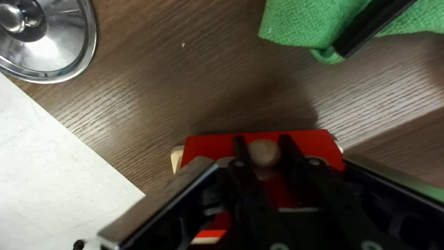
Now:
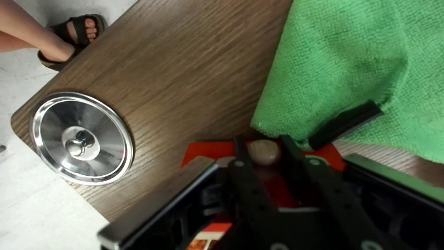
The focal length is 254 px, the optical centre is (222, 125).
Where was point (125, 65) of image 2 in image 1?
out of view
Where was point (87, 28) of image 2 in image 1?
out of view
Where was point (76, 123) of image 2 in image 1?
out of view
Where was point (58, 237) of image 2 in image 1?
[30, 190]
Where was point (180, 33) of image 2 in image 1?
out of view
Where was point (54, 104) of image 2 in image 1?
out of view
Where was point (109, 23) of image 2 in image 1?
out of view
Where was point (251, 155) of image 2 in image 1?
on the gripper
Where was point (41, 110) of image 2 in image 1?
out of view
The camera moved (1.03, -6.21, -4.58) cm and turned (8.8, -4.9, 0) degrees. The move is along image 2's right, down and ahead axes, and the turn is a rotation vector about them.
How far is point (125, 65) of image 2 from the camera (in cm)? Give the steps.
Match in image 1: out of view, so can't triangulate
Depth ≈ 20.8 cm
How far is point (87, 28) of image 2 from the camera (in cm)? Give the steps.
Match in image 1: out of view, so can't triangulate
Depth ≈ 84.8 cm
